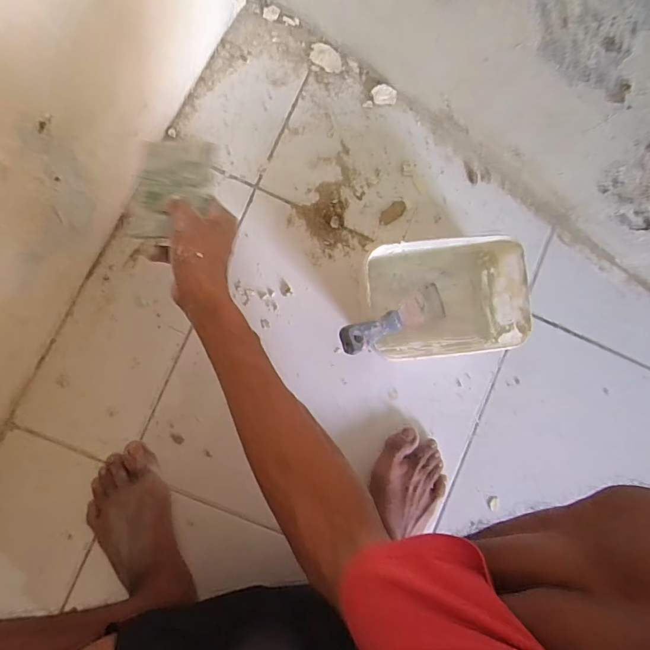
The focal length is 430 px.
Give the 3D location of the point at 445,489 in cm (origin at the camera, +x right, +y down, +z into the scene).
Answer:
(16.1, 22.0, 57.5)

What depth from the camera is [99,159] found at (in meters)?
0.45

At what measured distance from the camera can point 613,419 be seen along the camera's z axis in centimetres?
69.7

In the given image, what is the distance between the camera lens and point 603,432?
71.5 cm

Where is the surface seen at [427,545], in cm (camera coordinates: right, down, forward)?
(6.8, 14.5, 28.2)

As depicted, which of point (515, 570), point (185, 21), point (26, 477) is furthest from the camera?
point (26, 477)

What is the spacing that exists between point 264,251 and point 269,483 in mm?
310

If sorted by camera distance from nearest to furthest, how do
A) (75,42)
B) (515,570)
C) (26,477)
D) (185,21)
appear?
(515,570), (75,42), (185,21), (26,477)

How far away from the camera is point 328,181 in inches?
22.73

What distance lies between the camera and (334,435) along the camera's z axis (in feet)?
1.85

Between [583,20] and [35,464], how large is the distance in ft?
2.43

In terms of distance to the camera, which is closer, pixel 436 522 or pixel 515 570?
pixel 515 570

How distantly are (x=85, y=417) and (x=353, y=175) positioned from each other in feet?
1.54

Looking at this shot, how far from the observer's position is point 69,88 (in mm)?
364

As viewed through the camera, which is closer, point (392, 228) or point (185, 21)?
point (185, 21)

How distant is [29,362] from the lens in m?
0.52

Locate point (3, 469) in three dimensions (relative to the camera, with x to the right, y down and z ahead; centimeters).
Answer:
(-39.7, 17.8, 53.1)

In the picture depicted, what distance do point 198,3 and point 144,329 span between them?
38.6 centimetres

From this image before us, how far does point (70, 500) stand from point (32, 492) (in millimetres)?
45

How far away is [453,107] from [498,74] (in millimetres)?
96

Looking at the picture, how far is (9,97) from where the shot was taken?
0.31 m

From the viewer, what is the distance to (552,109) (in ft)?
1.53

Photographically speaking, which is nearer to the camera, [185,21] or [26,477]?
[185,21]
